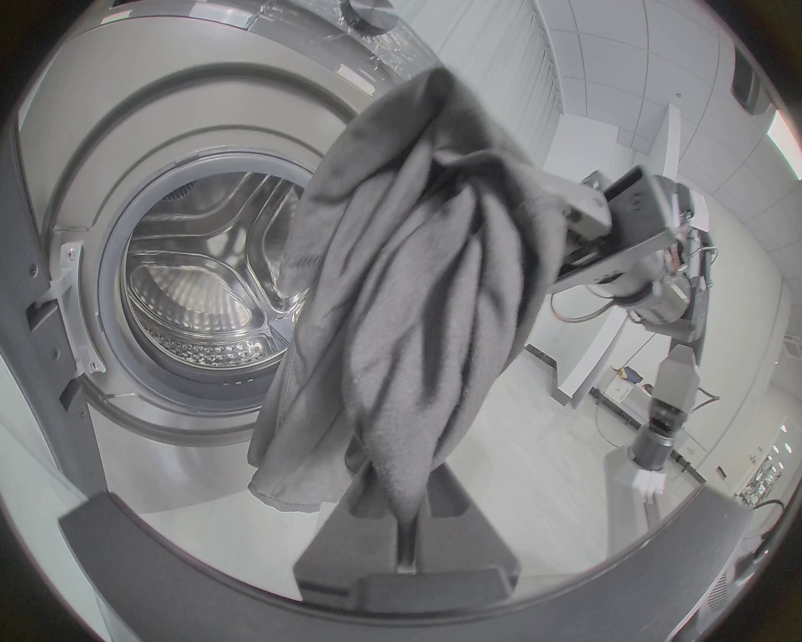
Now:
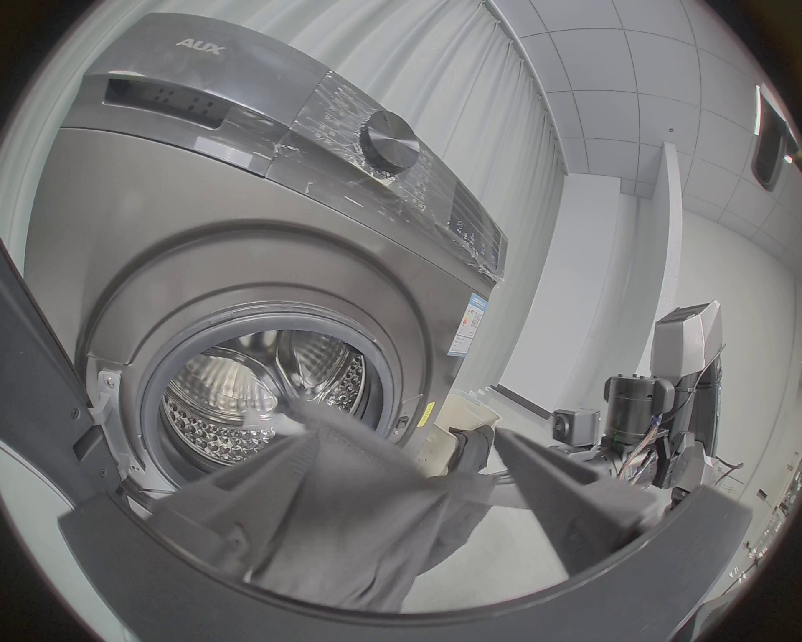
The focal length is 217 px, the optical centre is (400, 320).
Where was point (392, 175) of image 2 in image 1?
[370, 37]
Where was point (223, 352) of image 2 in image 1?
[192, 261]
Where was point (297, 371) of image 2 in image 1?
[270, 280]
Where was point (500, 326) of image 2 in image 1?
hidden
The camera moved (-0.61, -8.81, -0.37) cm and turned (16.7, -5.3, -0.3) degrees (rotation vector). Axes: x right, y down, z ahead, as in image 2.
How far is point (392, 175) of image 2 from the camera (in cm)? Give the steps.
Match in image 1: (370, 37)
Lens distortion: too large to triangulate
Depth ≈ 18.0 cm
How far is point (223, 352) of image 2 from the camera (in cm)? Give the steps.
Match in image 1: (192, 261)
Lens distortion: too large to triangulate
Depth ≈ 39.2 cm
